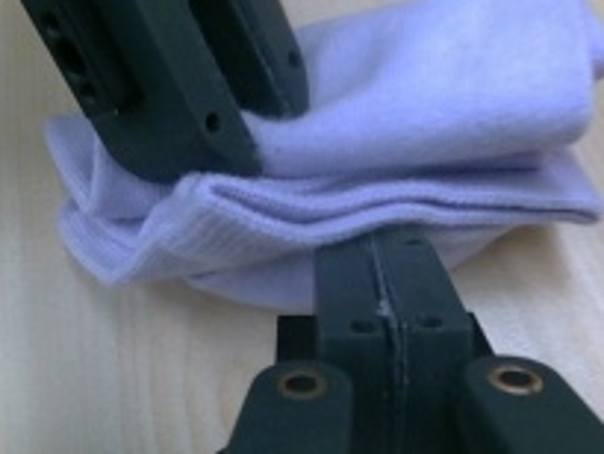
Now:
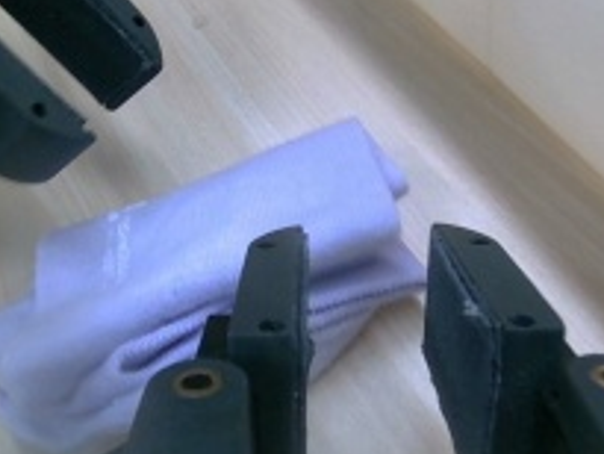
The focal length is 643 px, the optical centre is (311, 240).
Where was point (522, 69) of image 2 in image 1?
out of view
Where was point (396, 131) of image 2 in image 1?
out of view
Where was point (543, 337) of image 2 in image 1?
on the gripper
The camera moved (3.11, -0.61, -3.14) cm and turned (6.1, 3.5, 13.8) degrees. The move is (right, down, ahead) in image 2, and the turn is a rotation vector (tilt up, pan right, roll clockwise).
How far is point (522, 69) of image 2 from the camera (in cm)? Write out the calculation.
Match in image 1: out of view, so can't triangulate
Depth ≈ 16.0 cm
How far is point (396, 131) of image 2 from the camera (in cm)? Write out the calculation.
Match in image 1: out of view, so can't triangulate
Depth ≈ 17.8 cm
